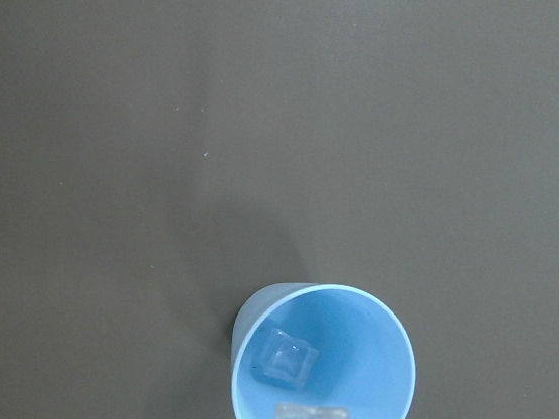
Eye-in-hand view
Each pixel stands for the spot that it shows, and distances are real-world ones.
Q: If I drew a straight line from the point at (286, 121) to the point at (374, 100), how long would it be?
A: About 2.3 inches.
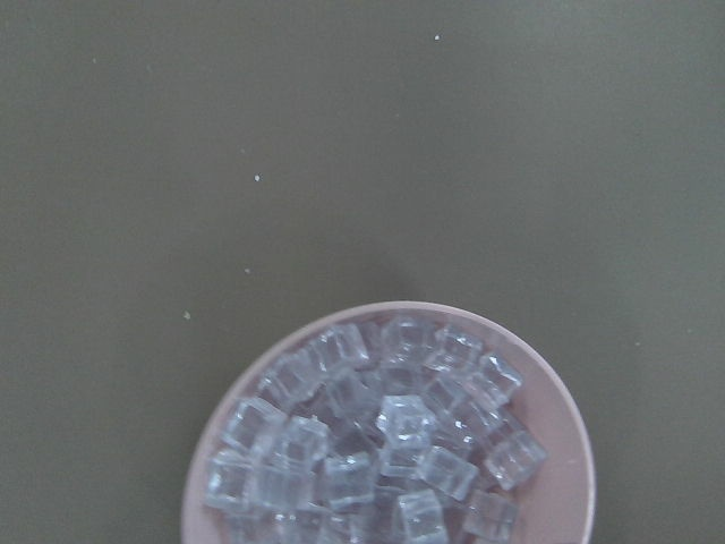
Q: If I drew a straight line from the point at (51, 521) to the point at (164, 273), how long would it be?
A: About 6.4 inches.
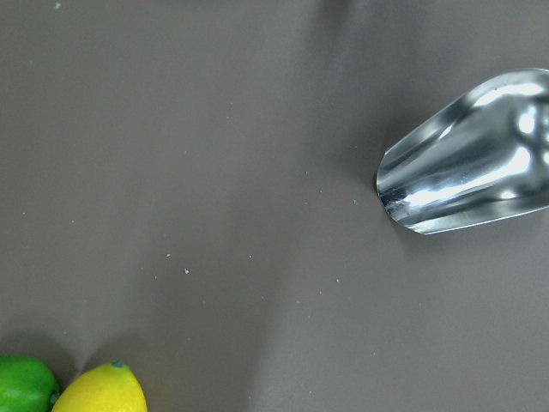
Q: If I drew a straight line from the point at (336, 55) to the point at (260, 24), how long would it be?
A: About 2.7 inches.
